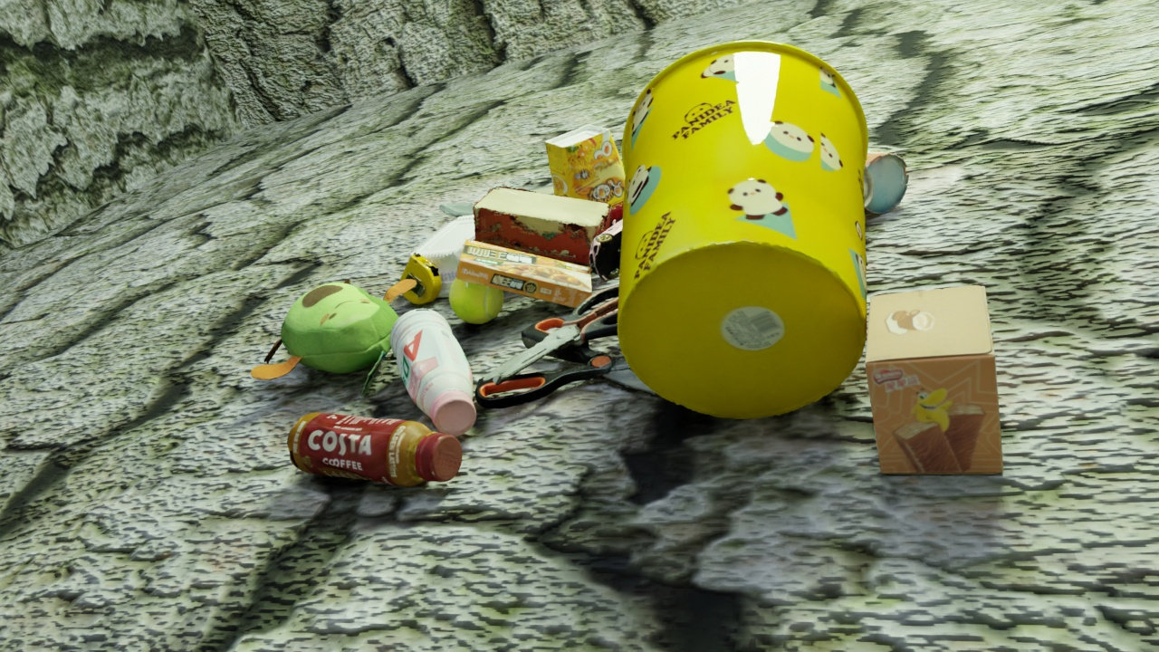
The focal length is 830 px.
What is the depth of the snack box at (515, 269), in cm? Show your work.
Endpoints: (459, 259), (591, 289)
Actual size ≈ 15.7 cm
Size in the image = √((591 − 459)² + (289 − 259)²) = 135 px
Depth = focal length × actual size ÷ size in the image = 830 × 15.7 ÷ 135 = 96.5 cm
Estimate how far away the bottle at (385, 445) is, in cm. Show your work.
Endpoints: (288, 439), (461, 460)
Actual size ≈ 15.6 cm
Size in the image = √((461 − 288)² + (460 − 439)²) = 174 px
Depth = focal length × actual size ÷ size in the image = 830 × 15.6 ÷ 174 = 74.4 cm
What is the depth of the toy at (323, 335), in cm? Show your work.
Endpoints: (251, 376), (415, 281)
Actual size ≈ 22.7 cm
Size in the image = √((415 − 251)² + (376 − 281)²) = 190 px
Depth = focal length × actual size ÷ size in the image = 830 × 22.7 ÷ 190 = 99.2 cm
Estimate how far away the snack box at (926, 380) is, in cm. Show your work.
Endpoints: (936, 288), (936, 474)
Actual size ≈ 12.8 cm
Size in the image = 474 − 288 = 186 px
Depth = focal length × actual size ÷ size in the image = 830 × 12.8 ÷ 186 = 57.1 cm
